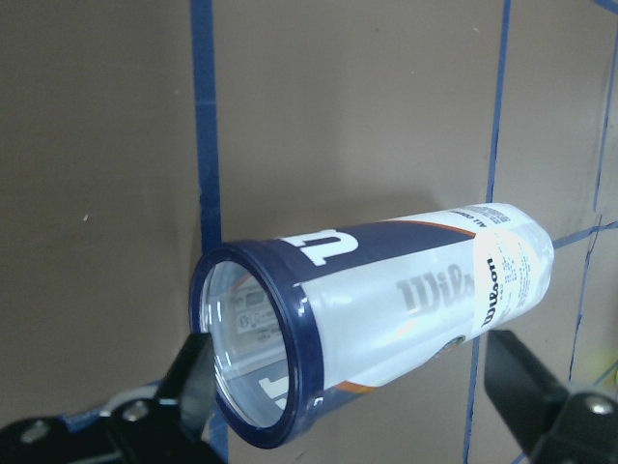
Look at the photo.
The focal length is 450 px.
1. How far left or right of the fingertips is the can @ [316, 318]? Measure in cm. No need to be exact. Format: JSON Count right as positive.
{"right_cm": -1}
